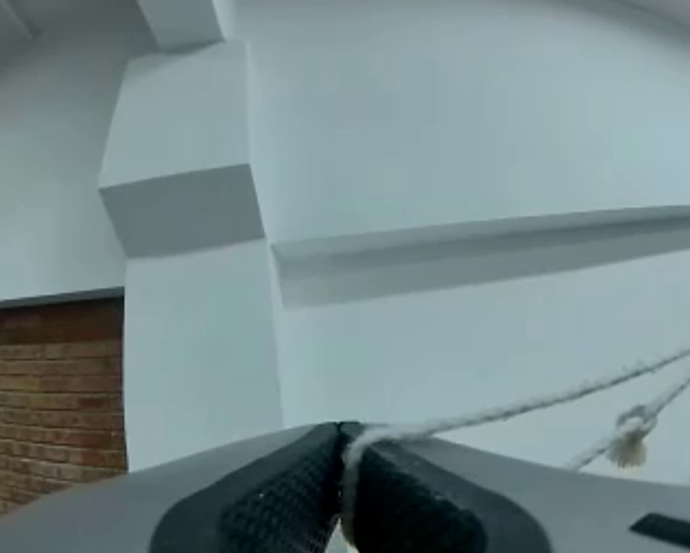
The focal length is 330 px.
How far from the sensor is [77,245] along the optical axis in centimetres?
88.1

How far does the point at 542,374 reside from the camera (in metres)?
0.986

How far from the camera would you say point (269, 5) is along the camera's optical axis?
1.210 m

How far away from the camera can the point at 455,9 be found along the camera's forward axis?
125.9 centimetres

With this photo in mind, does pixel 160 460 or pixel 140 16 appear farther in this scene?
pixel 140 16

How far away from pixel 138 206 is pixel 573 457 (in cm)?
152.2

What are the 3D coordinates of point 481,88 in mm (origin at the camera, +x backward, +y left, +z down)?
(-1109, -530, -715)

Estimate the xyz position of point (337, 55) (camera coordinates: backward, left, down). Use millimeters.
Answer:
(-1118, 23, -850)

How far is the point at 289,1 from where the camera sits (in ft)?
4.013

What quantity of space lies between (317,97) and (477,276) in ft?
2.707

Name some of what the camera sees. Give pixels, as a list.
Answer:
- cord (553, 401)

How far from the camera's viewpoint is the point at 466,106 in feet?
3.536

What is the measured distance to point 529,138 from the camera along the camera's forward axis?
1.056 meters

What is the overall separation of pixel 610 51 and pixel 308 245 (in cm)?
194.8

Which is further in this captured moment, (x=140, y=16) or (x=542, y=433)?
(x=140, y=16)

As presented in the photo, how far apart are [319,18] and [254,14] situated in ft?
0.990

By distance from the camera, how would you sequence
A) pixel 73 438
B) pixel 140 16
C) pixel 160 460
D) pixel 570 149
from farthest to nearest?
pixel 140 16, pixel 570 149, pixel 73 438, pixel 160 460

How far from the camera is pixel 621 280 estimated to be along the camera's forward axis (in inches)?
43.13
